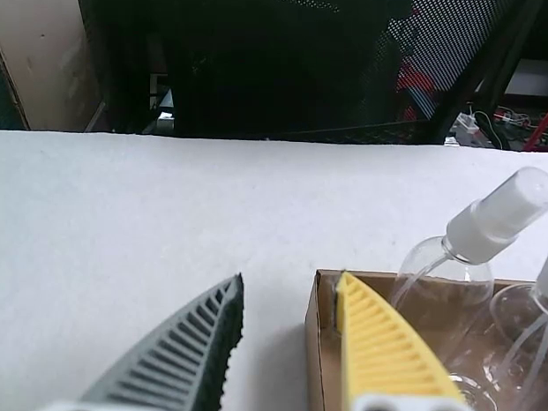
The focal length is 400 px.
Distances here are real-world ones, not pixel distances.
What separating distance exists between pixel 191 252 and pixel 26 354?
0.363ft

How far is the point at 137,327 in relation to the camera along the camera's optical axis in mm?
240

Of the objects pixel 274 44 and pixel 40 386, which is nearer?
pixel 40 386

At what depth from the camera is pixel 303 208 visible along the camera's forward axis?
1.013 ft

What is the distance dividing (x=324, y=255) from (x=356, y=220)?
4.1 cm

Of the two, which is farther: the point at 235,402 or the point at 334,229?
the point at 334,229

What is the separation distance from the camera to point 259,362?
22.2cm

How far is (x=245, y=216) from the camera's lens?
0.992 feet

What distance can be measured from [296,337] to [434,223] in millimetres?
144

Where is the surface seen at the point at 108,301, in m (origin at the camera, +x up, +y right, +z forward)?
(-0.059, -0.102, 0.248)

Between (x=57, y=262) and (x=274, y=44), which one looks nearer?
(x=57, y=262)

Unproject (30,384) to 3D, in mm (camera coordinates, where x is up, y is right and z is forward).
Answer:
(-95, -129, 211)

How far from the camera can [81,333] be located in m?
0.233

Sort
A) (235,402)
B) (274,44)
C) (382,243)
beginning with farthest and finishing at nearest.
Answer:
(274,44) > (382,243) > (235,402)

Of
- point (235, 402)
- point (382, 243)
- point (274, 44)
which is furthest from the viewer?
point (274, 44)

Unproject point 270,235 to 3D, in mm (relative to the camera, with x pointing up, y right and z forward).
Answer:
(-22, -3, 290)

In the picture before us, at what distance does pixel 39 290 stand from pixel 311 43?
0.406 meters

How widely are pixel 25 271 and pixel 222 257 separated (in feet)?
0.411

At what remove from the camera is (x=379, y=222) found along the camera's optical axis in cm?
30.1

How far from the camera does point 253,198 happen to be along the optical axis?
0.315 m

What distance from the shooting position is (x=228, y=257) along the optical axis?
278mm

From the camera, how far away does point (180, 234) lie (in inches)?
11.33

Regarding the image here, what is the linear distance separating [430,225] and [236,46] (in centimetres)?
33.5
